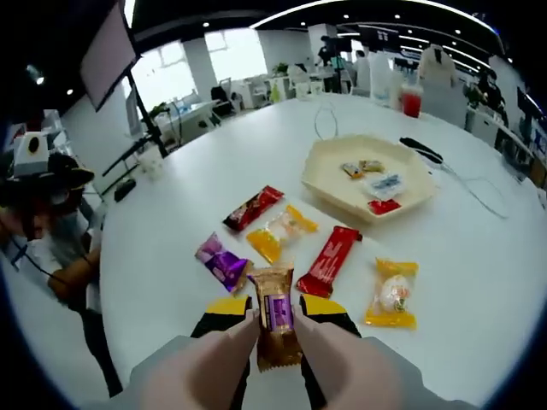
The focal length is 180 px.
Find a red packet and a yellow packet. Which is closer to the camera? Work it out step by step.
Red packet: at (252, 207), depth ≈ 24.6 cm
Yellow packet: at (391, 293), depth ≈ 12.9 cm
Comparison: 12.9 < 24.6
Answer: yellow packet
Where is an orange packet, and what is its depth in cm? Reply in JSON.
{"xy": [280, 232], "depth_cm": 20.0}
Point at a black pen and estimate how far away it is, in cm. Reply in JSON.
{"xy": [423, 149], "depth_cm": 27.9}
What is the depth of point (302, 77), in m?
2.607
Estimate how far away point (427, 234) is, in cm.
17.2
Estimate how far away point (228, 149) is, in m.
0.448
